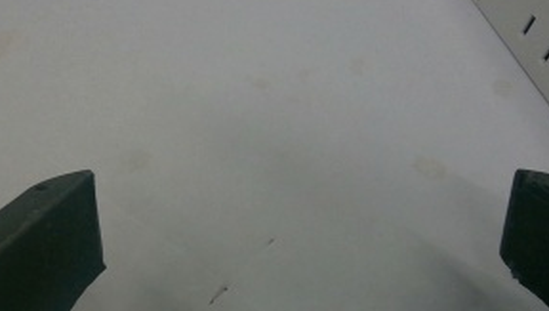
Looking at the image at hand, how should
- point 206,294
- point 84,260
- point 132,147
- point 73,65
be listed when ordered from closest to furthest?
point 84,260, point 206,294, point 132,147, point 73,65

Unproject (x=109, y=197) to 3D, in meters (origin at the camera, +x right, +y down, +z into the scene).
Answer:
(-0.049, 0.012, 0.121)

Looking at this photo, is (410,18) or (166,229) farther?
(410,18)

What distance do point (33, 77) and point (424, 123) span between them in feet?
0.46

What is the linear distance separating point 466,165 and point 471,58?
4.6 cm

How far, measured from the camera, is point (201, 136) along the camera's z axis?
132mm

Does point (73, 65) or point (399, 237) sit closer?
point (399, 237)

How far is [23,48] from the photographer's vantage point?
15.9 centimetres

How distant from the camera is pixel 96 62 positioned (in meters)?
0.15

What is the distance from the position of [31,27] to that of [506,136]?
0.593 ft

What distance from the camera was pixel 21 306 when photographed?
6.2 centimetres

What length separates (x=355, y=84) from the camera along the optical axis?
14.2 cm

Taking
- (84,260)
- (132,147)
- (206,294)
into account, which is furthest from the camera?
(132,147)

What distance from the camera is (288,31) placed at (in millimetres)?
158

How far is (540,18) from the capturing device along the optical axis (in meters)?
0.13

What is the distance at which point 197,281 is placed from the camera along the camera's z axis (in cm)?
10.6

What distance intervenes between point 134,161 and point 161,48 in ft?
0.17

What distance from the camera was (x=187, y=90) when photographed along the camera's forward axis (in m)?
0.14

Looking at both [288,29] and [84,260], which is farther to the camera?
[288,29]

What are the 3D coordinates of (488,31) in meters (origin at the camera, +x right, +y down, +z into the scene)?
(0.078, -0.045, 0.154)

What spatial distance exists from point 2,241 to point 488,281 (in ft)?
0.35

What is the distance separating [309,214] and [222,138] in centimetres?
3.8

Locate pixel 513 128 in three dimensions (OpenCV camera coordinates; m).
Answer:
(0.074, -0.008, 0.130)
